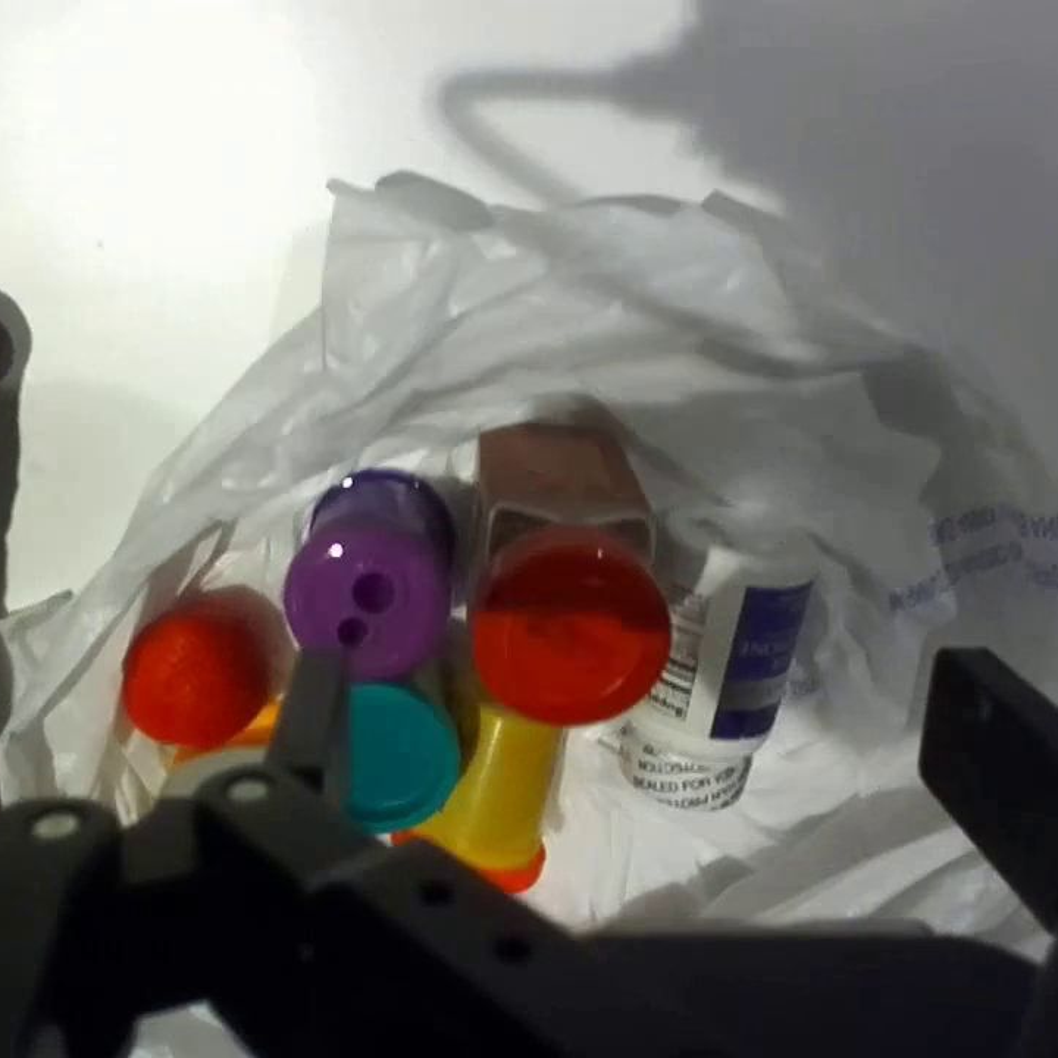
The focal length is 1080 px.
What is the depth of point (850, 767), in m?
0.357
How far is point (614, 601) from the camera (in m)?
0.231
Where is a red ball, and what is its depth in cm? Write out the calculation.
Pixel: (199, 673)
Endpoints: (131, 725), (258, 630)
Size in the image = √((258 - 131)² + (725 - 630)²) = 159 px
Real size ≈ 4.7 cm
Depth = focal length · real size / size in the image = 1080 · 4.7 / 159 = 31.9 cm
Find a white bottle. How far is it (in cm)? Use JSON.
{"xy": [725, 653], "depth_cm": 30.1}
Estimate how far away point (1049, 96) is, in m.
0.290
